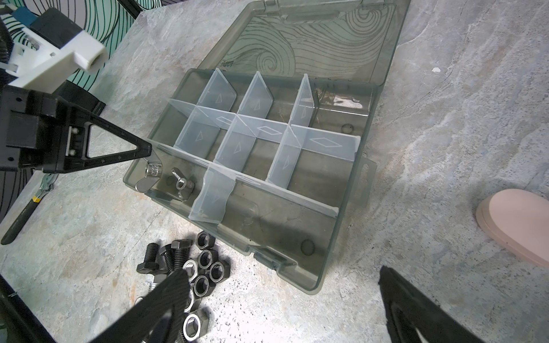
- Is less or more of the screws at [150, 261] found on the photo's left half than on its right half?
- more
- Suppose I mirror this picture across its horizontal axis. Would the screws at [150, 261] then appear on the left or right?
- left
